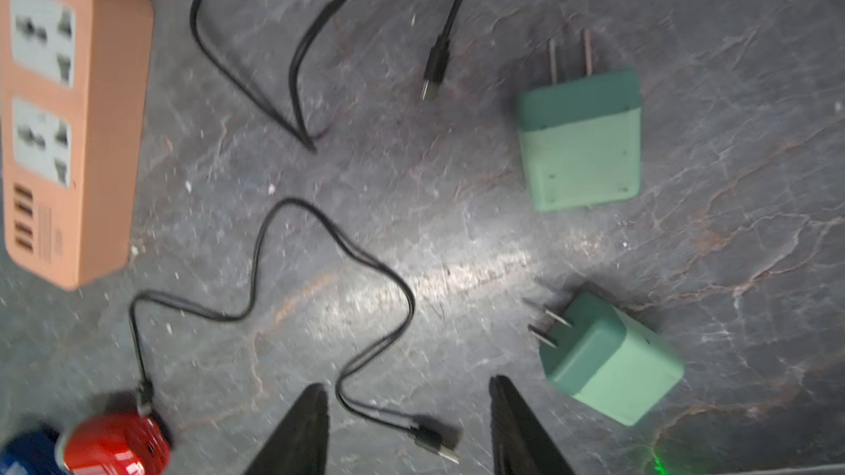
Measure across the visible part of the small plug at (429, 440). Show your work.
Physical size ≈ 3.0 cm
Endpoints: (409, 430), (455, 453)
Size in pixels = √((455 − 409)² + (453 − 430)²) = 51 px
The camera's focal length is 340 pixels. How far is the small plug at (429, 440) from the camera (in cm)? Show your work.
Distance from the camera = focal length × physical size ÷ size in pixels = 340 × 3.0 ÷ 51 = 20.0 cm
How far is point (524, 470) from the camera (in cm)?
6.6
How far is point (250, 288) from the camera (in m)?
0.213
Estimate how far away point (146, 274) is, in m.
0.226
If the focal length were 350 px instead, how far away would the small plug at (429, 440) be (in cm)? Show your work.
Distance from the camera = focal length × physical size ÷ size in pixels = 350 × 3.0 ÷ 51 = 20.6 cm
